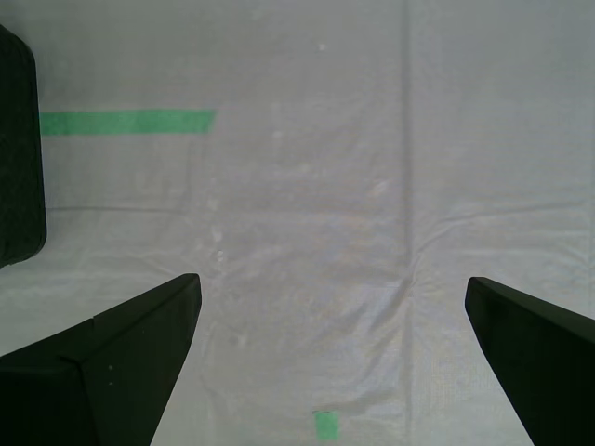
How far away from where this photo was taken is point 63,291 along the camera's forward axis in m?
0.291

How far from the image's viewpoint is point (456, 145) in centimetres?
30.9

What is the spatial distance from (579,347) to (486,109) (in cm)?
29.1

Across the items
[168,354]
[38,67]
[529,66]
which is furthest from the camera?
[529,66]

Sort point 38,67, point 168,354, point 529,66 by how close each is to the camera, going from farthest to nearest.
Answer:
point 529,66, point 38,67, point 168,354

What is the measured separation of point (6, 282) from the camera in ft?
0.943

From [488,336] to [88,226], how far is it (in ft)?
0.979

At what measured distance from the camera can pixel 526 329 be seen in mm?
81

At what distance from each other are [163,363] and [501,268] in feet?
1.035

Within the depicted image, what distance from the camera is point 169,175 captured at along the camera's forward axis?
29.3cm

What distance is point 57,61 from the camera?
0.921 feet

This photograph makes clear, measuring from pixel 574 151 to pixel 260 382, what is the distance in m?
0.344

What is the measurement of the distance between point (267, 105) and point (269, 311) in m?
0.173

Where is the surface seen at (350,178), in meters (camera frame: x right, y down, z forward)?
(0.039, -0.039, 0.305)

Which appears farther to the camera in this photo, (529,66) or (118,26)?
(529,66)

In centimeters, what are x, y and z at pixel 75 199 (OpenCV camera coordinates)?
(-18.4, -2.1, 28.8)

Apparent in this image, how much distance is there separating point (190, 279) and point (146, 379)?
30mm

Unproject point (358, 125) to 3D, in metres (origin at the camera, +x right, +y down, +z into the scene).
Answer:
(0.046, -0.083, 0.302)

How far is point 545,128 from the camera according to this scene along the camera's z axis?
314mm

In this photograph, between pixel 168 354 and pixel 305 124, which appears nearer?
pixel 168 354

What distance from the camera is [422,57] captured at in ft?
0.993

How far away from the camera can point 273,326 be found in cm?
30.6

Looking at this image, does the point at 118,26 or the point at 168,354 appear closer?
the point at 168,354
